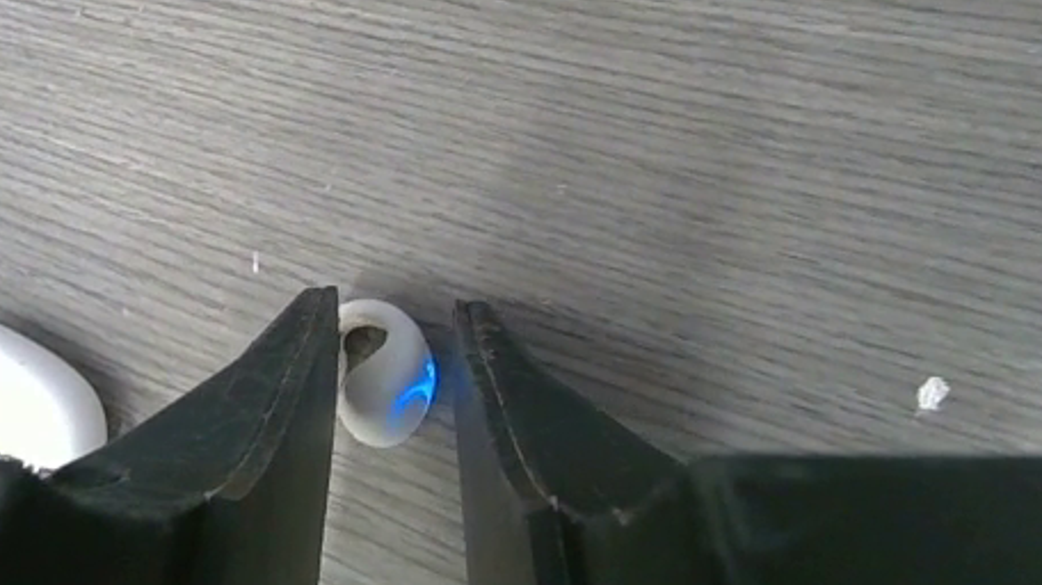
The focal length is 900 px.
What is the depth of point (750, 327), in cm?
13.5
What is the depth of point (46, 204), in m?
0.193
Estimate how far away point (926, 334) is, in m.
0.125
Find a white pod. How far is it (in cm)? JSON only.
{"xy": [387, 391], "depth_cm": 14.7}
